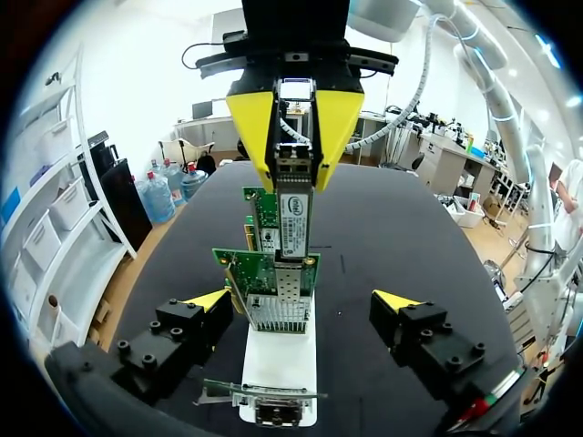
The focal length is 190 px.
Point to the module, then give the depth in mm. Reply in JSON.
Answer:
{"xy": [293, 196], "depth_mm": 94}

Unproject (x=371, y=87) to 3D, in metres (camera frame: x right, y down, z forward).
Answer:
(1.035, -1.974, 2.157)

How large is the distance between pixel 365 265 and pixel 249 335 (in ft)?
0.664

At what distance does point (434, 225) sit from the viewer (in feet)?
1.240

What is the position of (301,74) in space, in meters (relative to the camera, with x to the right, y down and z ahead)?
(0.000, -0.113, 0.114)

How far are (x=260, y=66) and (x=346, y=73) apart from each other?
6.1 cm

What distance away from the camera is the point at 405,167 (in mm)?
2030

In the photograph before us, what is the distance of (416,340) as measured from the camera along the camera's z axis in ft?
0.171

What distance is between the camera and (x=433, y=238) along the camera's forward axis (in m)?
0.343

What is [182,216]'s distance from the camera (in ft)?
1.226

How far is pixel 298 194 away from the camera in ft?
0.308

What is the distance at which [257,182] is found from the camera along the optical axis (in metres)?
0.489

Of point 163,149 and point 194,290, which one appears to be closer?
point 194,290

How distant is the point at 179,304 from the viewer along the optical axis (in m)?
0.070

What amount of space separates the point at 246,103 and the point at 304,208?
73 millimetres

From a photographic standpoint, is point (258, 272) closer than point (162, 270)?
Yes

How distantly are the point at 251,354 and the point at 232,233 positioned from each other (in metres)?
0.221
